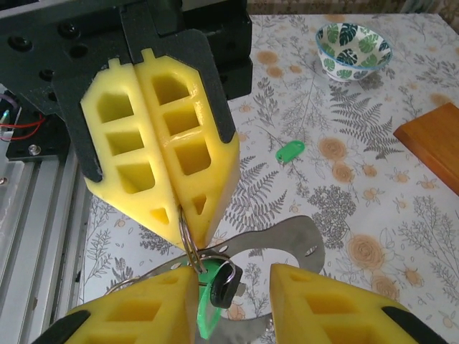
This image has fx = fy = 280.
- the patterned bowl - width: 12.2 cm
